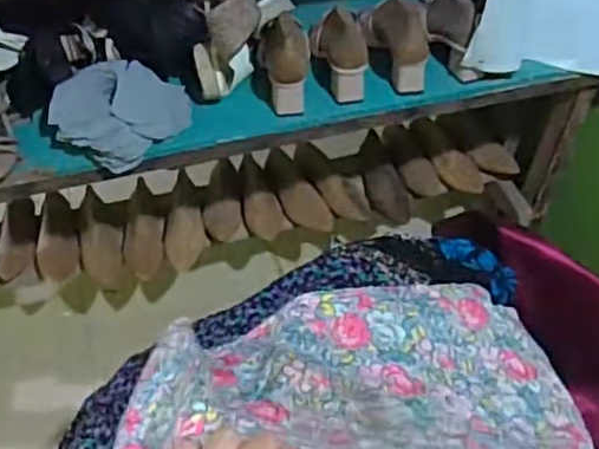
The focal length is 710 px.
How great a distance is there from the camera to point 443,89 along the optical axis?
1.163m

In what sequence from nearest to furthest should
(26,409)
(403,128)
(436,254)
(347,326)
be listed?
(347,326) < (436,254) < (26,409) < (403,128)

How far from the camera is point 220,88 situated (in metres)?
1.088

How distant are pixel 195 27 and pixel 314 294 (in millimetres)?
471

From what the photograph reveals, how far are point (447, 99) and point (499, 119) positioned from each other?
0.470m

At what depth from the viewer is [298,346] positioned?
762 millimetres

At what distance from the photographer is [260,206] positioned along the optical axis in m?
1.505

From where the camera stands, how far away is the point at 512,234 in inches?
46.49

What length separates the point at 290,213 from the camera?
151.0cm

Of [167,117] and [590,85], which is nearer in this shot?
[167,117]

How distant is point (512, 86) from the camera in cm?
119.4

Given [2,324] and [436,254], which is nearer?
[436,254]

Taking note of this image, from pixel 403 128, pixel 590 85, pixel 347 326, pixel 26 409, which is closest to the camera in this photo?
pixel 347 326

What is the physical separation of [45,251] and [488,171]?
3.145ft

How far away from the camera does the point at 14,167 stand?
103.4cm

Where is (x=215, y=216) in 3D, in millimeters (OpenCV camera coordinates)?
(-176, -18, 1485)

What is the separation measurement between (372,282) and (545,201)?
2.511ft

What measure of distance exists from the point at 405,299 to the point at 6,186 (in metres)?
0.605

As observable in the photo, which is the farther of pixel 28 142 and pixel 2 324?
pixel 2 324

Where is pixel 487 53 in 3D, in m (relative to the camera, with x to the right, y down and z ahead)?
(0.298, -0.273, 1.128)

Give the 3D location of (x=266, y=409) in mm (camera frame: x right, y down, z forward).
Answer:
(-31, 167, 665)

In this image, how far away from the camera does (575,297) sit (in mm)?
1140

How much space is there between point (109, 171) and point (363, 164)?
69.4 cm
